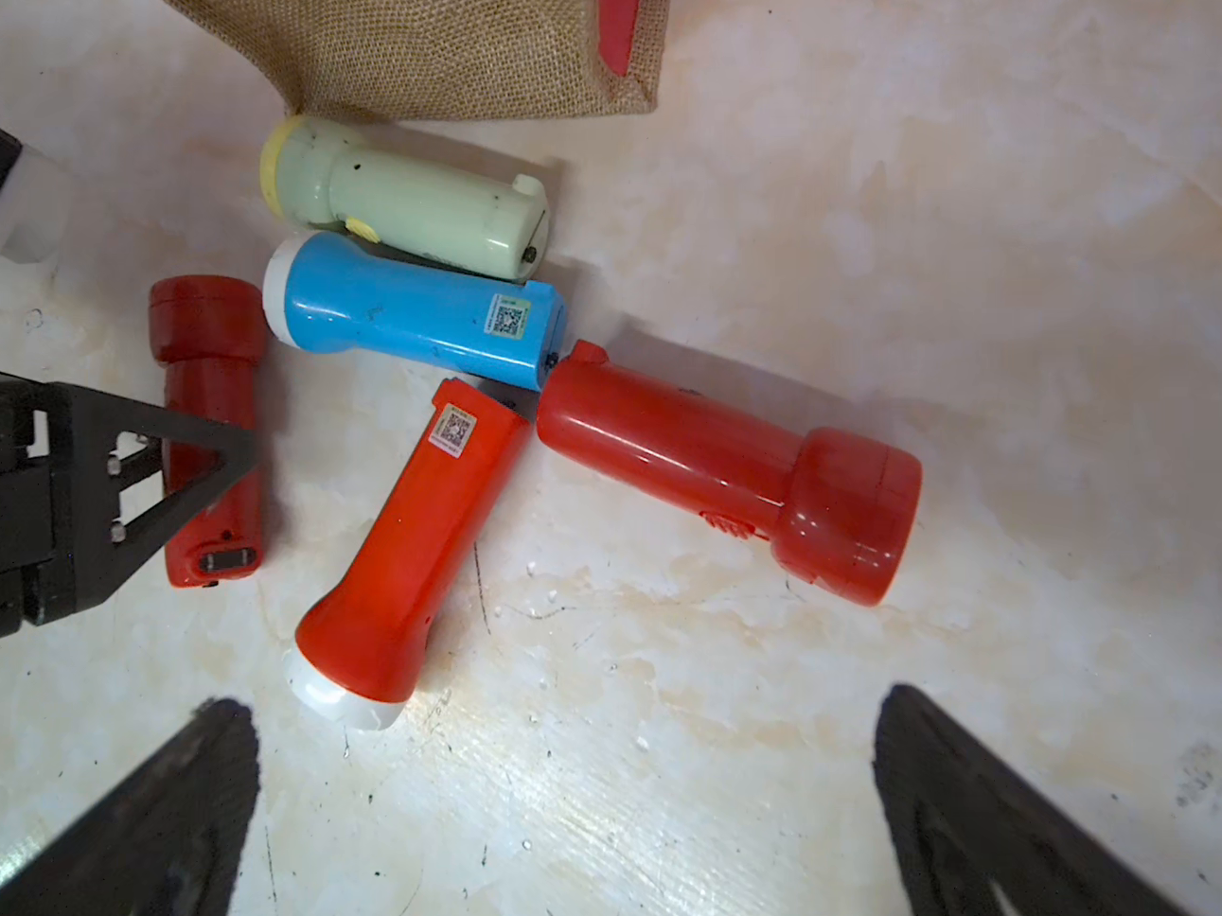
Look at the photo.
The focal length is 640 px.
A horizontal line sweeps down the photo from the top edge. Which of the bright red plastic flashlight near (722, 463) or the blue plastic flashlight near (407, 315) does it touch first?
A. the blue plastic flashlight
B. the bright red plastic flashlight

A. the blue plastic flashlight

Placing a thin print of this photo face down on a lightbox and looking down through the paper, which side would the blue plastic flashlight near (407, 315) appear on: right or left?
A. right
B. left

A. right

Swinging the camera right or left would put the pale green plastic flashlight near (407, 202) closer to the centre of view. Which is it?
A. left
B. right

A. left

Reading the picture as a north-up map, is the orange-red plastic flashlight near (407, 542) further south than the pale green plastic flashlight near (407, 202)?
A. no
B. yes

B. yes

